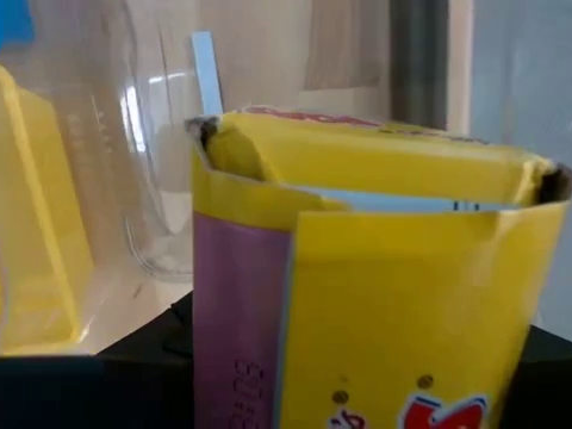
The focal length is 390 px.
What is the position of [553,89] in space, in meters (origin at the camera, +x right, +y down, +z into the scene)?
(0.147, -0.069, 0.211)

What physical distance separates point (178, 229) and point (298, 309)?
0.17 meters

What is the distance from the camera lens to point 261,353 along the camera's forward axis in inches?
2.16

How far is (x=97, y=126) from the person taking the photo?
7.52 inches

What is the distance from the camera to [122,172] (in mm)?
198

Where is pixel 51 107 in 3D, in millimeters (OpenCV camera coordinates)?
(-112, -51, 185)

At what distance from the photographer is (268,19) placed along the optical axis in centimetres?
18.6

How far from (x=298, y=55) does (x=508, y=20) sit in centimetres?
11.1

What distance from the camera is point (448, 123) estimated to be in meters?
0.20

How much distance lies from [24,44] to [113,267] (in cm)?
11.6

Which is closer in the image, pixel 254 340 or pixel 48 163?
pixel 254 340

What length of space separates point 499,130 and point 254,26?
0.14m

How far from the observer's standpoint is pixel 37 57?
18.0cm

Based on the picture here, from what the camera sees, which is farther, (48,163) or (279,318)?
(48,163)

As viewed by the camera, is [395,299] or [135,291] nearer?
[395,299]

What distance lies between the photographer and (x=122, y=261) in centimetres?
21.0

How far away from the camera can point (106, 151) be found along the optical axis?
0.19 metres

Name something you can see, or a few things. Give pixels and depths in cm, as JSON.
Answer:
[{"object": "yellow box", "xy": [386, 274], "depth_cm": 5.0}]
